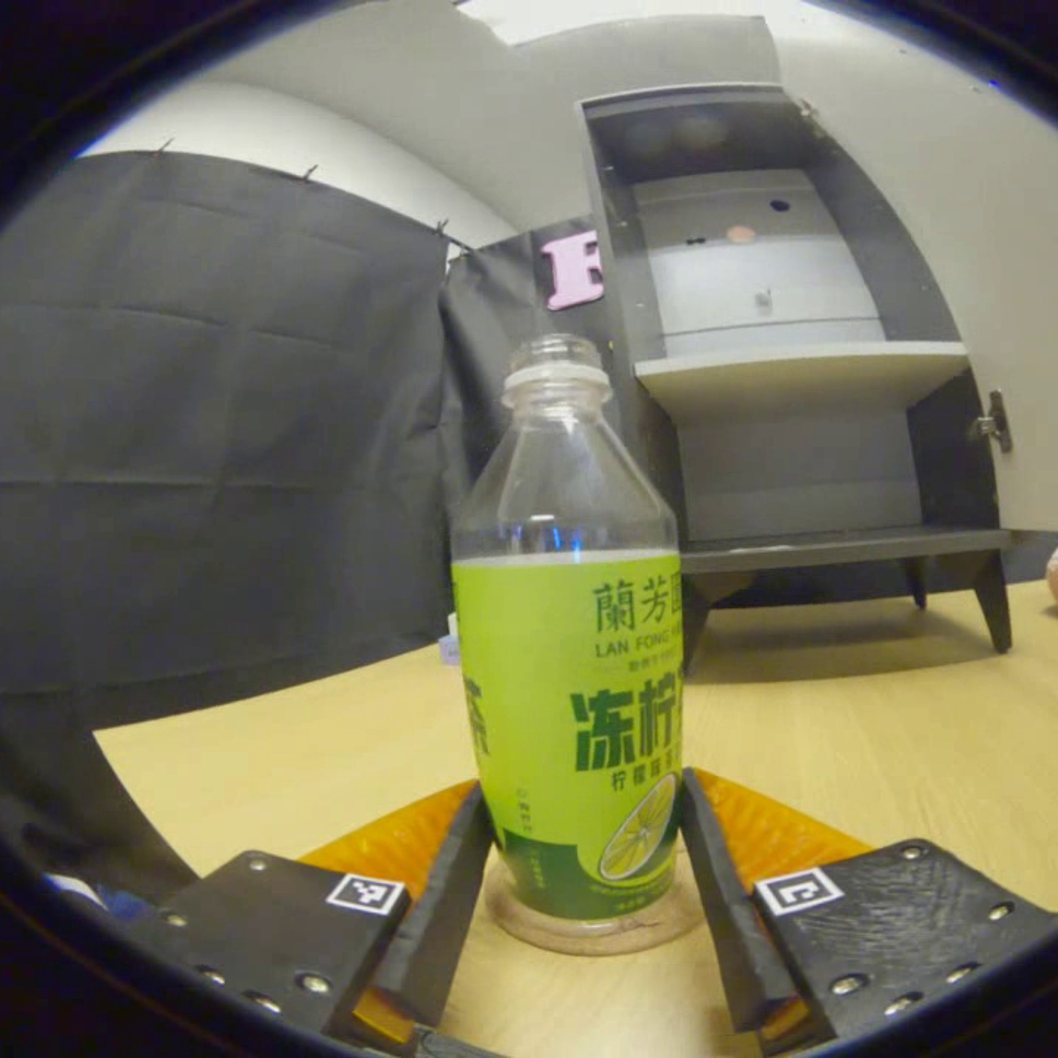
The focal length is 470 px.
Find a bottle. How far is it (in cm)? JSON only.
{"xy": [570, 691], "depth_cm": 9.7}
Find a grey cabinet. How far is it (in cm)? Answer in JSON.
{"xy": [798, 368], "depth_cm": 37.4}
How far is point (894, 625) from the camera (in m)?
0.475
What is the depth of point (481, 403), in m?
1.097
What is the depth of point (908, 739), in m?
0.220
